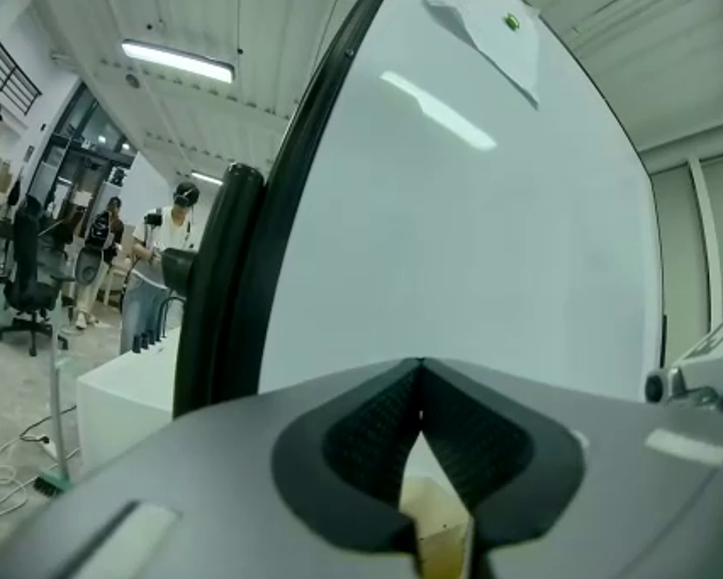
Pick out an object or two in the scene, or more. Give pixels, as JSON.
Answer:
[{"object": "holder", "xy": [438, 535]}]

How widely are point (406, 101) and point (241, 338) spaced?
18.5 centimetres

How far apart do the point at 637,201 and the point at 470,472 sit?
808 mm

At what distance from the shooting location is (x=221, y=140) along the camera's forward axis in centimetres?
304.4

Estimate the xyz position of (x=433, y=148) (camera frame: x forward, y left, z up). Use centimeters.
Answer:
(16.4, -5.0, 10.4)

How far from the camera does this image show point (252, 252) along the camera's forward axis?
0.125m

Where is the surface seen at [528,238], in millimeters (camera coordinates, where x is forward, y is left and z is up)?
(209, -160, 45)

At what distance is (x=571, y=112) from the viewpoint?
25.6 centimetres

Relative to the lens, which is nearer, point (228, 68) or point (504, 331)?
point (504, 331)

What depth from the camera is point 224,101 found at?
219.2 cm

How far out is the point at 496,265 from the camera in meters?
0.191

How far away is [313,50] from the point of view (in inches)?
56.52

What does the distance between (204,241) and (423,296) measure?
0.127 meters

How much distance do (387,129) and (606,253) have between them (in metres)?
0.409

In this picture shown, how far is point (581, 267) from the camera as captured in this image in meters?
0.254

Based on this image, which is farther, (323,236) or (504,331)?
(504,331)

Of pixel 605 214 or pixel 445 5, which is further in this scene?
pixel 605 214

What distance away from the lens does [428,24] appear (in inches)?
6.12
